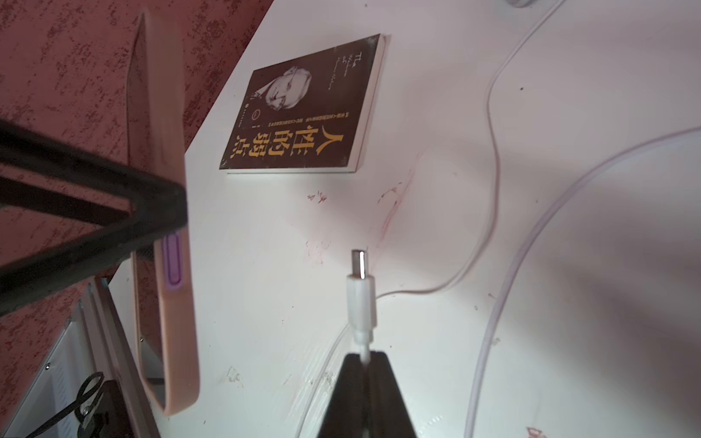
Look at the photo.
d(the point at <382, 28>, the point at <327, 305>) (centimeters)	29
closest between the point at <499, 174> and the dark book at <308, 109>	point at <499, 174>
viewer distance to the point at <189, 300> (centimeters)	11
